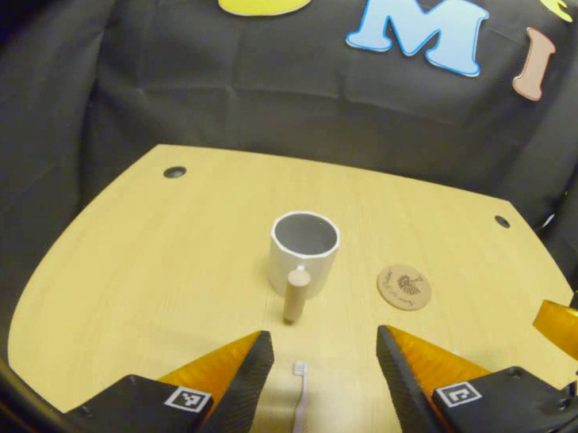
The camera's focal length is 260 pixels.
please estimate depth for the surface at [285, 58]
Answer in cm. 53.5 centimetres
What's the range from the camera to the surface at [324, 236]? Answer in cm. 32.7 centimetres
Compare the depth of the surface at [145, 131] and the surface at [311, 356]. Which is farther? The surface at [145, 131]
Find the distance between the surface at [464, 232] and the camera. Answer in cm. 47.9 centimetres
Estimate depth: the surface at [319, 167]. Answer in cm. 66.2 centimetres
